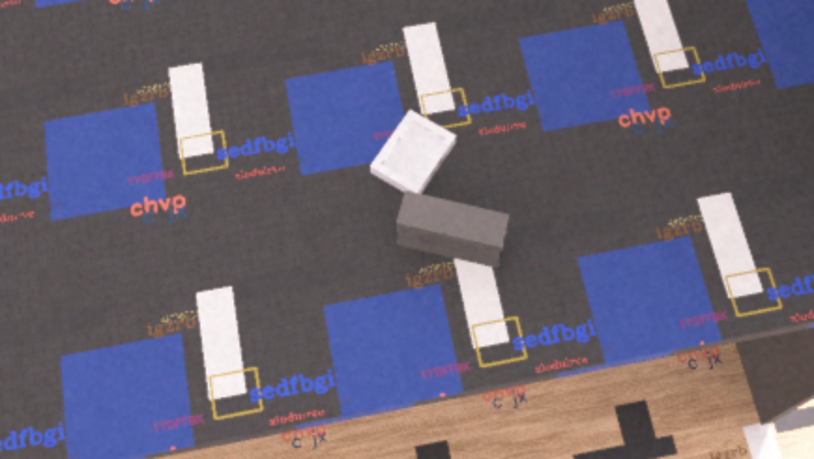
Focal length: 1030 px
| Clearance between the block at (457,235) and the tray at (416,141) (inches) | 0.8 |
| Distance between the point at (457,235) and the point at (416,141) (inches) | 6.1 |
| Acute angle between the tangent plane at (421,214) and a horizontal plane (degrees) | 0 |
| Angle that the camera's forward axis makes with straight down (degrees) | 21 |
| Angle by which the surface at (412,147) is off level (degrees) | 1 |
